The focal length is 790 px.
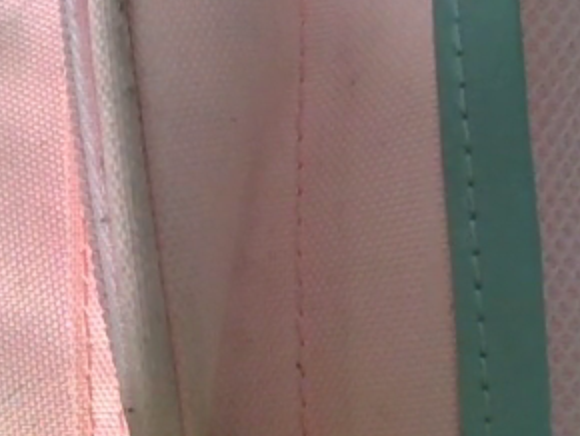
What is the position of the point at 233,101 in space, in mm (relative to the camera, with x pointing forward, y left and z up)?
(99, 7, 15)

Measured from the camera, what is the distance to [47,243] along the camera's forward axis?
10.5 centimetres

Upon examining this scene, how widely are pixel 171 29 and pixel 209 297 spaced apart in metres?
0.032

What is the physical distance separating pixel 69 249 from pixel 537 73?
6.5 centimetres

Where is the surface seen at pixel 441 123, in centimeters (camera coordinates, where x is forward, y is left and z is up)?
(10.5, -1.9, 1.2)

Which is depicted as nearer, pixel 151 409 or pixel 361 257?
pixel 151 409

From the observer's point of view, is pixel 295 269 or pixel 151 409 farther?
pixel 295 269

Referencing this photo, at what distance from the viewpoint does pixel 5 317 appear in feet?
0.347

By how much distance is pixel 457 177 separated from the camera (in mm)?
104

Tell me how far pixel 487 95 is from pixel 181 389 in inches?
2.10

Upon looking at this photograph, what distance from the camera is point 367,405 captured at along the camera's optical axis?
10.5cm

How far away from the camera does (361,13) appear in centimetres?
11.1

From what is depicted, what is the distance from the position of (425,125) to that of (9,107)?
0.191 feet

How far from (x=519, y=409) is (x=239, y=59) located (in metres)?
0.055

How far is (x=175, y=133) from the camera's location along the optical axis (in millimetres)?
91

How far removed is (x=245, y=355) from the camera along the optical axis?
0.100m

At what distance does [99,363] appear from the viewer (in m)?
0.101

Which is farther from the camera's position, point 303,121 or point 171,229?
point 303,121

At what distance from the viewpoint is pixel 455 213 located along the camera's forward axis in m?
0.104

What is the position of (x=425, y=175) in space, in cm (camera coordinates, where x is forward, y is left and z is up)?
(10.7, -1.7, 0.6)
